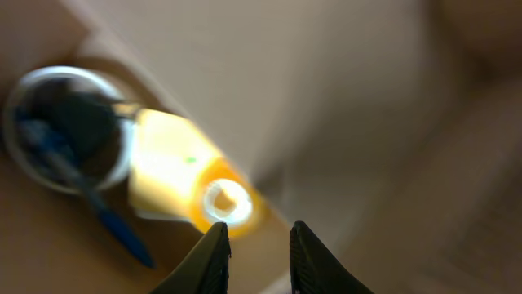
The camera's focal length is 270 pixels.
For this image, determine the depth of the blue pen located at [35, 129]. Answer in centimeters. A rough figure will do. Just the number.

19

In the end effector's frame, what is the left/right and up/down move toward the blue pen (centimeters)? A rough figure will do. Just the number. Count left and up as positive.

16, 0

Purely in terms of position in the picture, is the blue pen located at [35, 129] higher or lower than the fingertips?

higher

